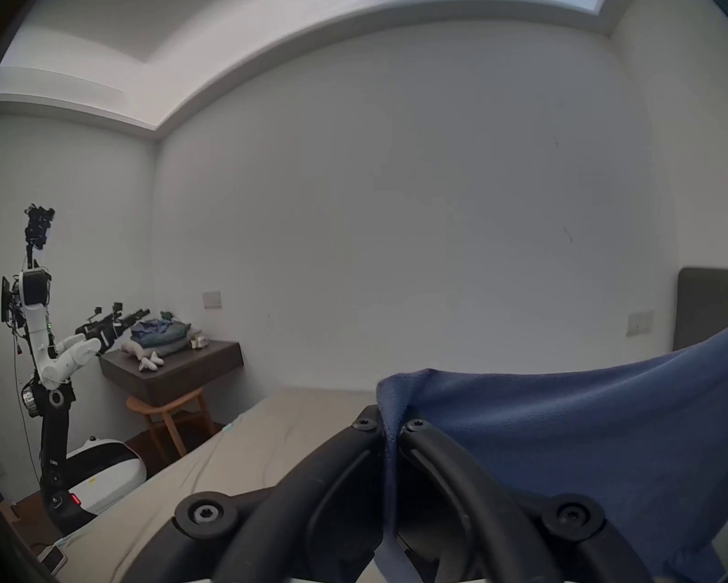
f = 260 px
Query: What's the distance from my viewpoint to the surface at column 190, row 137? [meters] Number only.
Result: 1.336
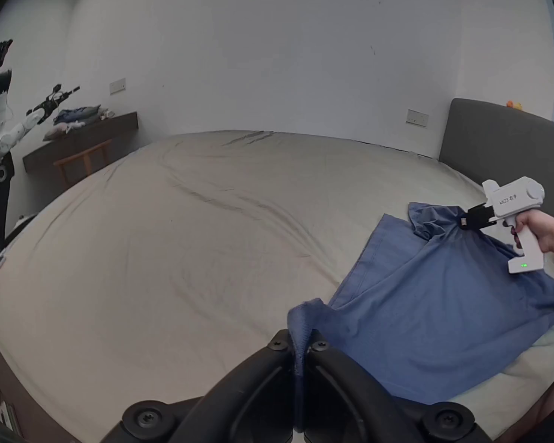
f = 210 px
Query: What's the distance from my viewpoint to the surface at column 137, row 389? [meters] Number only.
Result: 0.142
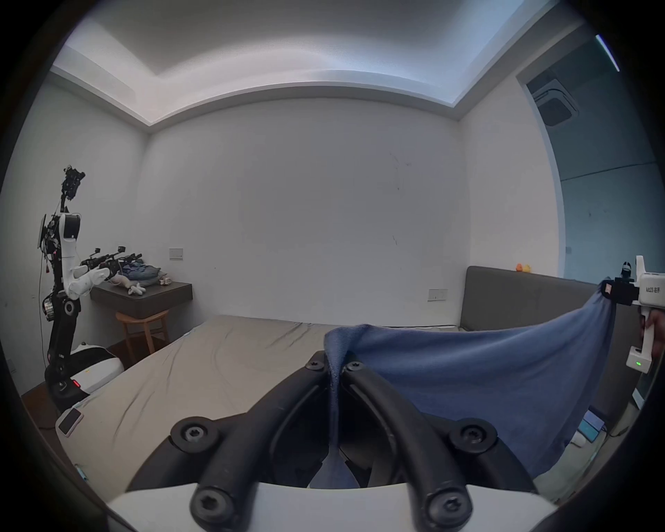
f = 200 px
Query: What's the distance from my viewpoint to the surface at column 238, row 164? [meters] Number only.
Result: 1.291
